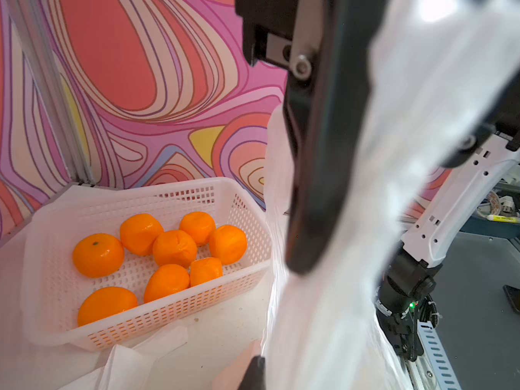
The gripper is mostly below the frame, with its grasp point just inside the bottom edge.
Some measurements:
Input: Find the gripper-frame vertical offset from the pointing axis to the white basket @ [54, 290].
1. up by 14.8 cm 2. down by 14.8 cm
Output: 2
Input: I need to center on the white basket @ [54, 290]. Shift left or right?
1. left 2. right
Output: 1
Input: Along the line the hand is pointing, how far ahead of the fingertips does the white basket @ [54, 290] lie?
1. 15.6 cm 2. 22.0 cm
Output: 2
